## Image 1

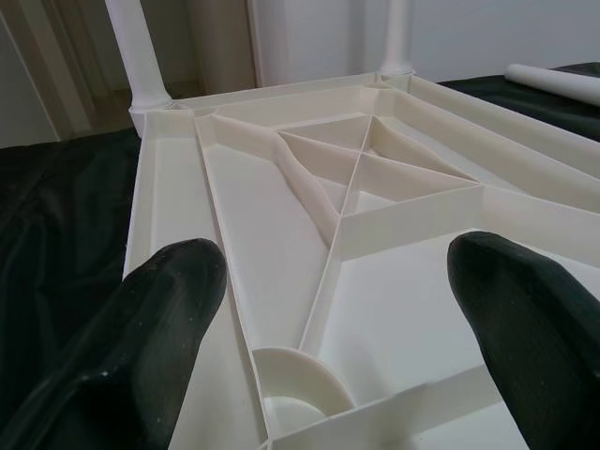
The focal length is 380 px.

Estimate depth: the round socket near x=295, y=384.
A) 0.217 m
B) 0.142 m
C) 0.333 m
B
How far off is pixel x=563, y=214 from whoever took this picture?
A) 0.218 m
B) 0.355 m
A
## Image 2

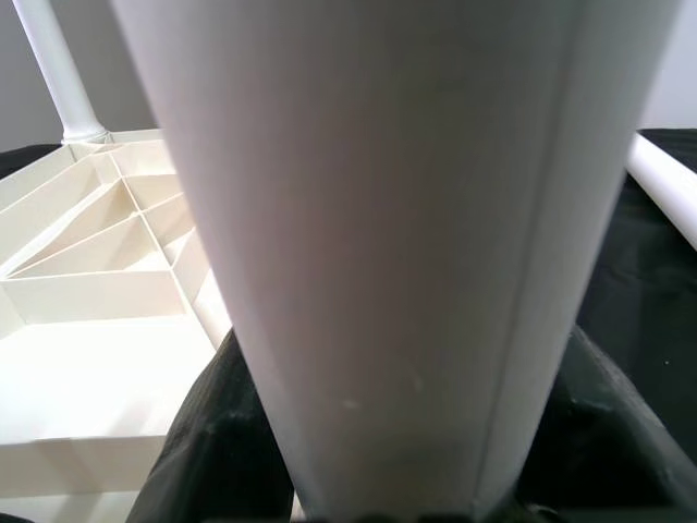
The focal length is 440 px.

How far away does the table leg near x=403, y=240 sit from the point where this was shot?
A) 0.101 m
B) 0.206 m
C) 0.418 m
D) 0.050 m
D
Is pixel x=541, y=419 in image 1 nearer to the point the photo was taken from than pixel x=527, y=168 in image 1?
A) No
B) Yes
B
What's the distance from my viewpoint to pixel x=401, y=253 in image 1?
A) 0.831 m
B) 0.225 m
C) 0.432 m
B
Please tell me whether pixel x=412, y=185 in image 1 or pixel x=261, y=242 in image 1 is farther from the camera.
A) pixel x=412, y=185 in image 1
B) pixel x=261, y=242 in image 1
A
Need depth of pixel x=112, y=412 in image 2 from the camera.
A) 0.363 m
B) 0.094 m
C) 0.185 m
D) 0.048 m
C
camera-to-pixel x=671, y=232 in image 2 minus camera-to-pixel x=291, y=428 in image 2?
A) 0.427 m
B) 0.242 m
B
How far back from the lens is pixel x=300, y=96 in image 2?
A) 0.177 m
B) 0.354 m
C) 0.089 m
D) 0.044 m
D
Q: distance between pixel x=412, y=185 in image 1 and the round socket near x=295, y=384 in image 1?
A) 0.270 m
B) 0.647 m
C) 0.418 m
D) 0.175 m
D
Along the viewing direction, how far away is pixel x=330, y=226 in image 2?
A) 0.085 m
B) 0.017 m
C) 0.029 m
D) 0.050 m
D
